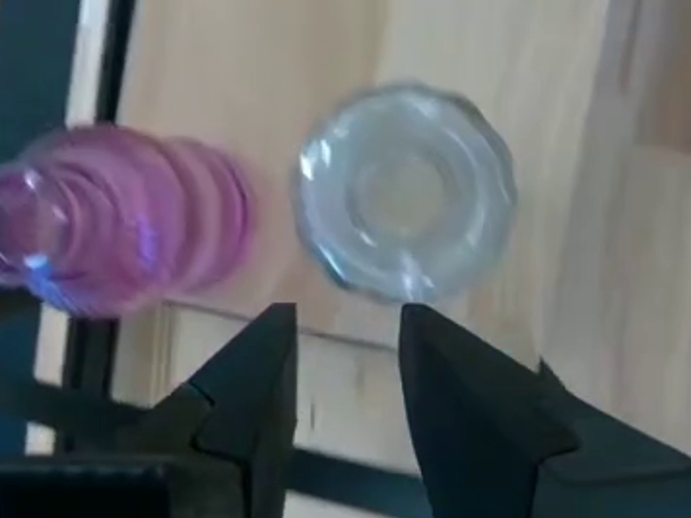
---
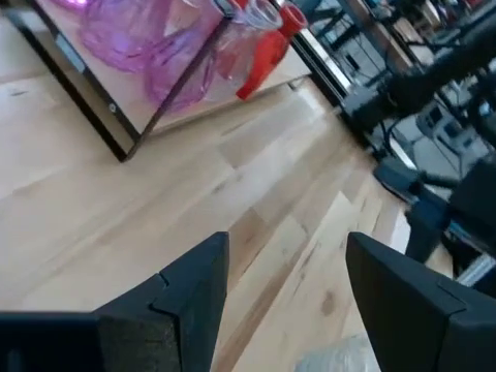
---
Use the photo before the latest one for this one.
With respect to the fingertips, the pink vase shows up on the left side of the frame.
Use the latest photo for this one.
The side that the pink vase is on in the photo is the left.
